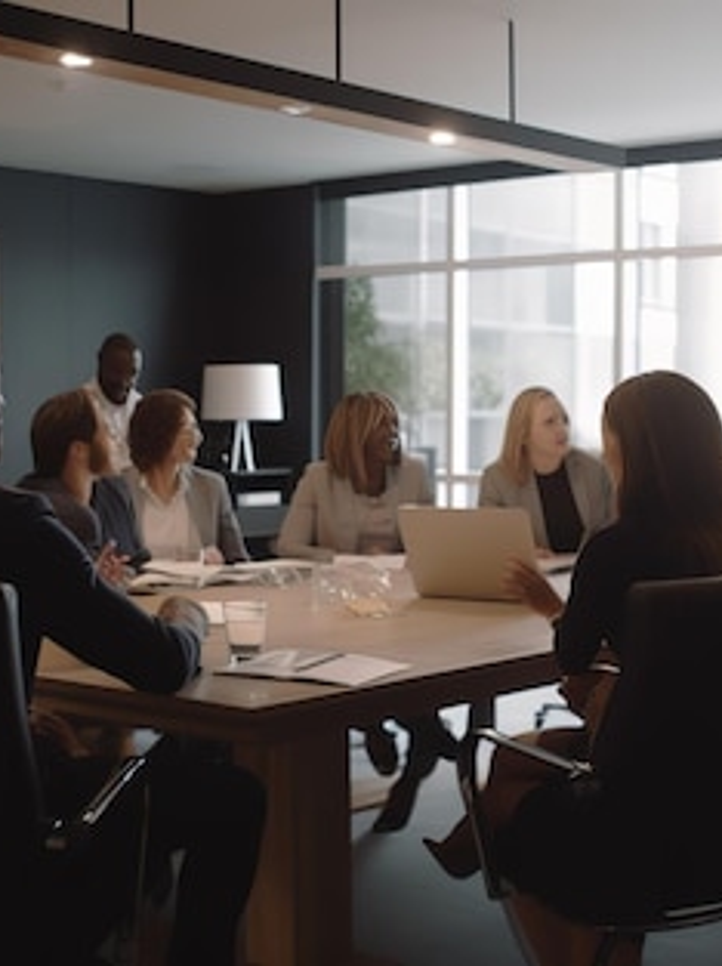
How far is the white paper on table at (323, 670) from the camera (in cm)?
310.7
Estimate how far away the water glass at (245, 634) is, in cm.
327.3
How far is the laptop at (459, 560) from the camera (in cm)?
414.1
